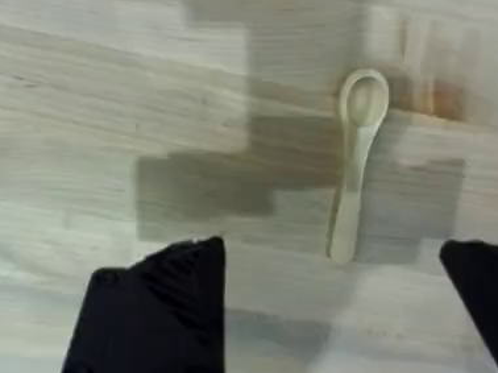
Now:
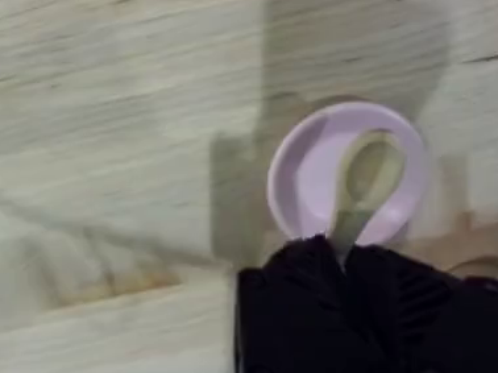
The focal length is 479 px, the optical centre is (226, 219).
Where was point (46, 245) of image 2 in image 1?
[373, 20]
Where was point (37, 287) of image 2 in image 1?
[333, 63]
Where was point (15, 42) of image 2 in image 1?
out of view
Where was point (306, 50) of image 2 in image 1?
out of view
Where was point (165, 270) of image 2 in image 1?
[457, 100]
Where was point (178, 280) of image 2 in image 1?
[462, 116]
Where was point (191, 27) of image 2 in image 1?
out of view
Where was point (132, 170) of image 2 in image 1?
out of view
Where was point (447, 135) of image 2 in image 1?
out of view
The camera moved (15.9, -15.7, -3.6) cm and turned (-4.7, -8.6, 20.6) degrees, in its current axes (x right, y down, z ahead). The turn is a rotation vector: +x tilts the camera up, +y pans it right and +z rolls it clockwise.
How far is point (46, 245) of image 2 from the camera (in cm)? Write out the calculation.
In image 1: (373, 20)
Lens distortion: small
With the camera's turn undone = (373, 20) rotated by (4.7, 8.6, -20.6) degrees = (366, -95)
Disparity in y = -95 - 245 = -340 px
Pixels from centre = -95 - 219 = -314 px
Depth = (focal length * move down - pixels from centre * move ahead) / disparity = (479 * (-15.7) - (-314) * (-3.6)) / (-340) = (-7520.3 - 1130.4) / (-340) = -8650.7 / (-340) = 25.4 cm
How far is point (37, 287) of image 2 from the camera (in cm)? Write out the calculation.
In image 1: (333, 63)
Lens distortion: small
With the camera's turn undone = (333, 63) rotated by (4.7, 8.6, -20.6) degrees = (340, -31)
Disparity in y = -31 - 287 = -318 px
Pixels from centre = -31 - 219 = -250 px
Depth = (focal length * move down - pixels from centre * move ahead) / disparity = (479 * (-15.7) - (-250) * (-3.6)) / (-318) = (-7520.3 - 900) / (-318) = -8420.3 / (-318) = 26.5 cm
